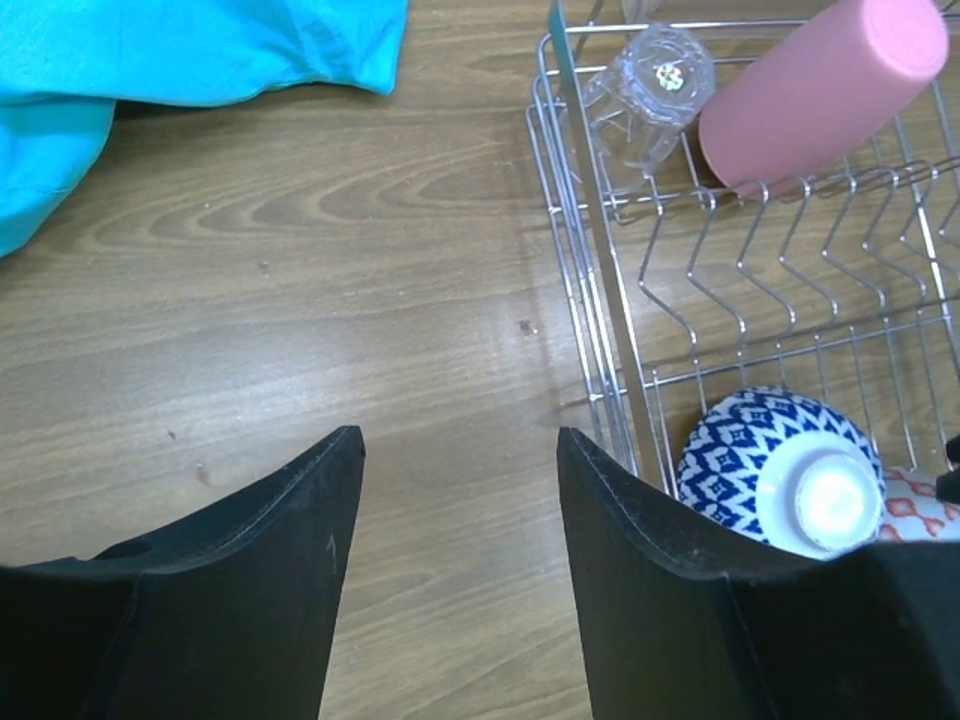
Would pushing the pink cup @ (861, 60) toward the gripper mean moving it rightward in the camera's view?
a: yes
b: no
b
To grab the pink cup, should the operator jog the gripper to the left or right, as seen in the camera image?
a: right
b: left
a
